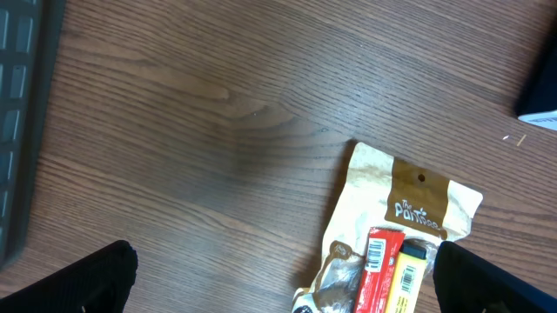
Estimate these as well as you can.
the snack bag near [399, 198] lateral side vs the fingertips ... Right
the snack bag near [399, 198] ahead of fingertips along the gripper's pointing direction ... 147 millimetres
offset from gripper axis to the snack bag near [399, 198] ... 111 millimetres right, 77 millimetres down
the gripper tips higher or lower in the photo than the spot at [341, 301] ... Higher
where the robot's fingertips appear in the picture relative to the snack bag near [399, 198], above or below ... Below
